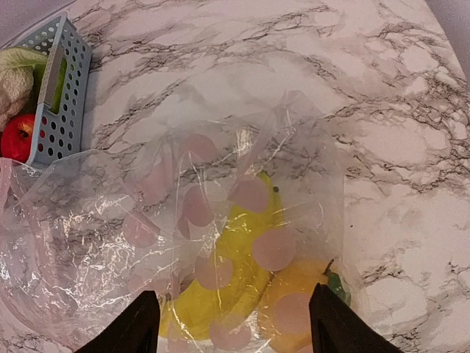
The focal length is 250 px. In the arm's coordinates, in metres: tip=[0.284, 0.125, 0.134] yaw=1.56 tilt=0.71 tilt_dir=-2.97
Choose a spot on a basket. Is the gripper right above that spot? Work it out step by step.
Basket: pixel (57, 132)
Going straight down, the gripper lands at: (254, 264)
Gap right in the picture ≈ -0.203 m
Gap up in the picture ≈ 0.128 m
Picture right, in the arm's axes = (cos(yaw), sin(yaw)) = (cos(1.56), sin(1.56)) = (0.011, 1.000)
Picture up, in the arm's axes = (-sin(yaw), cos(yaw)) = (-1.000, 0.011)
Move = gap right × picture right + gap up × picture up = -0.203 × (0.011, 1.000) + 0.128 × (-1.000, 0.011) = (-0.130, -0.202) m
New position = tip + move = (0.284, 0.125) + (-0.130, -0.202) = (0.154, -0.077) m
Distance to move = √((-0.130)² + (-0.202)²) = 0.240 m
Lined up (within 0.02 m)? 0.240 ≥ 0.02, so no
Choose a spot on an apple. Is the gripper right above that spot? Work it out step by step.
Apple: pixel (17, 137)
Going straight down, the gripper lands at: (254, 264)
Gap right in the picture ≈ -0.252 m
Gap up in the picture ≈ 0.119 m
Picture right, in the arm's axes = (cos(yaw), sin(yaw)) = (cos(1.56), sin(1.56)) = (0.011, 1.000)
Picture up, in the arm's axes = (-sin(yaw), cos(yaw)) = (-1.000, 0.011)
Move = gap right × picture right + gap up × picture up = -0.252 × (0.011, 1.000) + 0.119 × (-1.000, 0.011) = (-0.122, -0.251) m
New position = tip + move = (0.284, 0.125) + (-0.122, -0.251) = (0.162, -0.126) m
Distance to move = √((-0.122)² + (-0.251)²) = 0.279 m
Lined up (within 0.02 m)? 0.279 ≥ 0.02, so no
